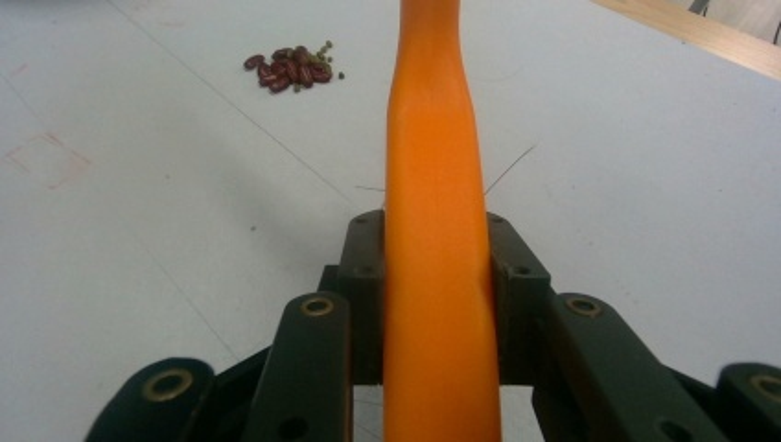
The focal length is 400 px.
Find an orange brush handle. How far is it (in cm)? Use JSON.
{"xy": [441, 382], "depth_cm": 7.4}
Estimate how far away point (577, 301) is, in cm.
7.3
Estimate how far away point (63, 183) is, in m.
0.218
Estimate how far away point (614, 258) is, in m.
0.207
